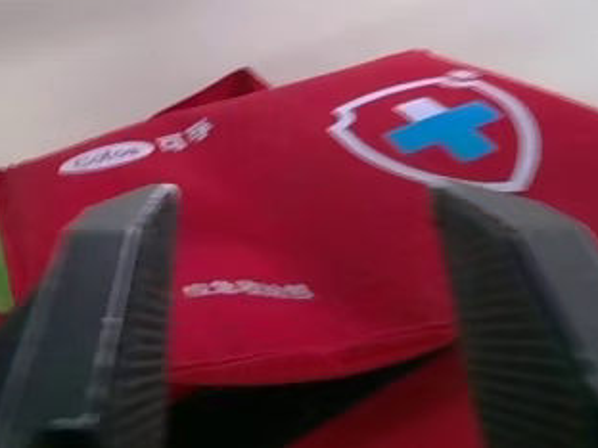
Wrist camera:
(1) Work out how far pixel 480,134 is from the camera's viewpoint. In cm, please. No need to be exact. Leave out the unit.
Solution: 22
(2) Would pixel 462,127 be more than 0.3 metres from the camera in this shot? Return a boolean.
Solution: False
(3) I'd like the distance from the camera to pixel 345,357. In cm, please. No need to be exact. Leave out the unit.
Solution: 15
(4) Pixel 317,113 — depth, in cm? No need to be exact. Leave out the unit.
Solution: 22
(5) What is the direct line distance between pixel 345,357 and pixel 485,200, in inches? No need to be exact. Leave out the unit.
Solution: 3
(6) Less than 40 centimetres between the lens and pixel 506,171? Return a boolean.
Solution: True
